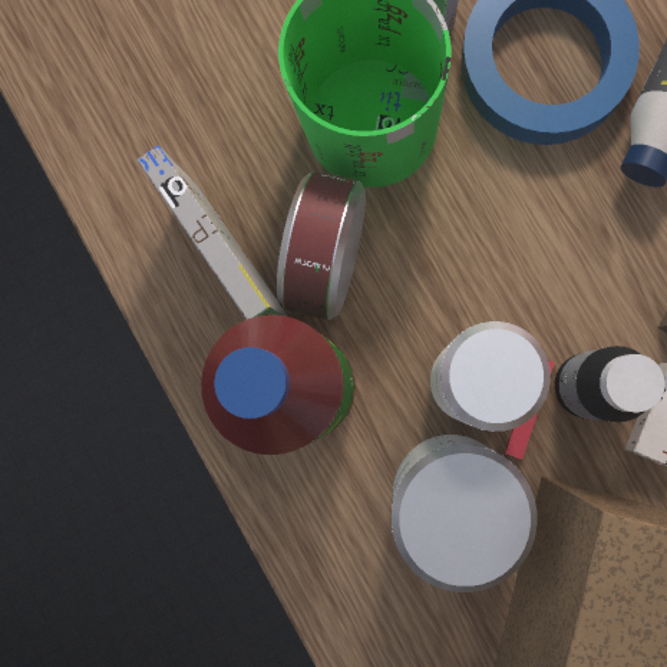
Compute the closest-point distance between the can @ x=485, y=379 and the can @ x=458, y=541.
0.9 centimetres
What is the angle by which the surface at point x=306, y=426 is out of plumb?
31 degrees
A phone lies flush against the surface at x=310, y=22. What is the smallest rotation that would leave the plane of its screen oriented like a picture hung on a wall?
1 degree
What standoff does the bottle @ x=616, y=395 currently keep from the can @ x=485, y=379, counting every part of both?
2.8 centimetres
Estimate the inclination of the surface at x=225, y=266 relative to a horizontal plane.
0 degrees
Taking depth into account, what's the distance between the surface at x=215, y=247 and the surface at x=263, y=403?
13.1 centimetres
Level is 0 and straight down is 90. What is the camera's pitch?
83 degrees
